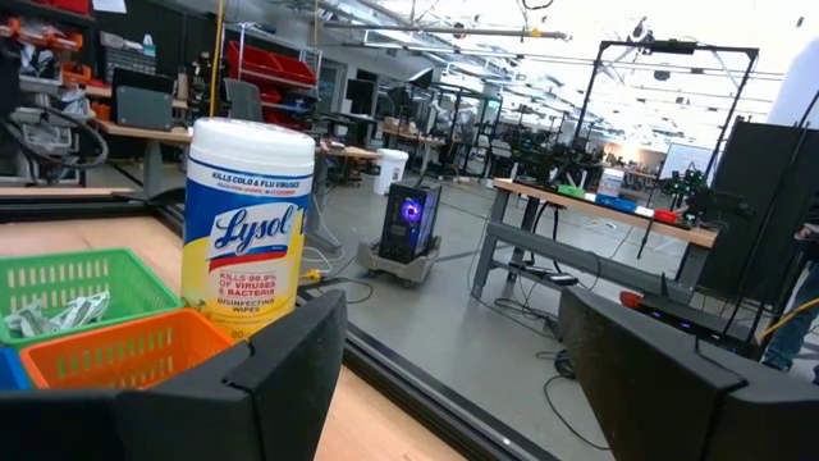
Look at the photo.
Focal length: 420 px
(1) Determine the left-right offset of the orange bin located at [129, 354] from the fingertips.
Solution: From here, 9.0 inches to the left.
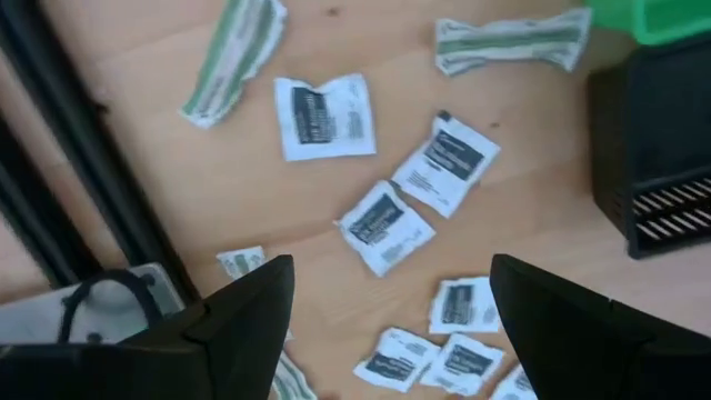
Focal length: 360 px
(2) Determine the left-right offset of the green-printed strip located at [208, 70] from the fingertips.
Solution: From here, 3.8 inches to the left.
